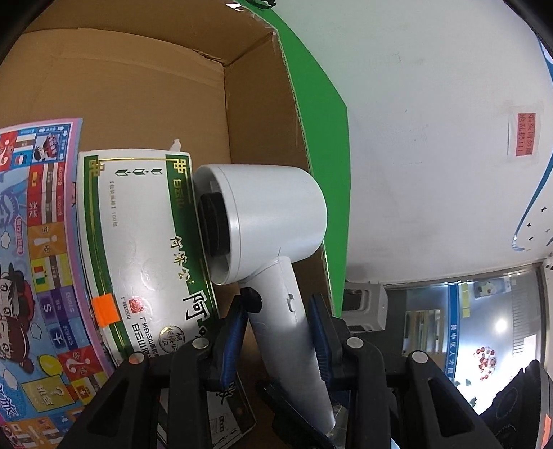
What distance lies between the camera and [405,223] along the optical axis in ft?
3.58

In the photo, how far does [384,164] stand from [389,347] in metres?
1.96

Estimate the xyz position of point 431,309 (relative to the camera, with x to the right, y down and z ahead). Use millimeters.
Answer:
(1577, 817, 1729)

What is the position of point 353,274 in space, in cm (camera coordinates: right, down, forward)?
(69.7, 44.4, 188.9)

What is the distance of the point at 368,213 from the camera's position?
3.558ft

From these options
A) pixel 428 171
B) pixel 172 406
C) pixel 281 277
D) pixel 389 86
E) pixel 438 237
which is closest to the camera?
pixel 172 406

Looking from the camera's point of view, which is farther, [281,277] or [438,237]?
[438,237]

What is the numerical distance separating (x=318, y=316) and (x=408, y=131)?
773 mm

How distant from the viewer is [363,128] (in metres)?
0.67

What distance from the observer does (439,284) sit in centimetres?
173.8

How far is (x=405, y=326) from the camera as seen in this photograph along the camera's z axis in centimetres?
183.4

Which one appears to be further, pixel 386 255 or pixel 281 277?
pixel 386 255

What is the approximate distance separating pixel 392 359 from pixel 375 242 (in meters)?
1.40

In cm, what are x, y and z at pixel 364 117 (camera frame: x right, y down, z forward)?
(28.3, -35.6, 63.0)

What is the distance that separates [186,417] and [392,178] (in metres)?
0.98

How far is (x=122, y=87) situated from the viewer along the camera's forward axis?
111 mm

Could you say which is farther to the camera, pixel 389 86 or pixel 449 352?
pixel 449 352

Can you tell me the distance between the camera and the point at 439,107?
49.3 centimetres

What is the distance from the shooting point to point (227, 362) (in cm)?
7.1

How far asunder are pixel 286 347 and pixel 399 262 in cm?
174.1

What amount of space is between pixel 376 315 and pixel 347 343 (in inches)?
64.11

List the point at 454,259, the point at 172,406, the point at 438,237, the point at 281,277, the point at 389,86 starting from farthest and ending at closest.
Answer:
the point at 454,259 → the point at 438,237 → the point at 389,86 → the point at 281,277 → the point at 172,406

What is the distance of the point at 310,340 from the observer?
0.10 m
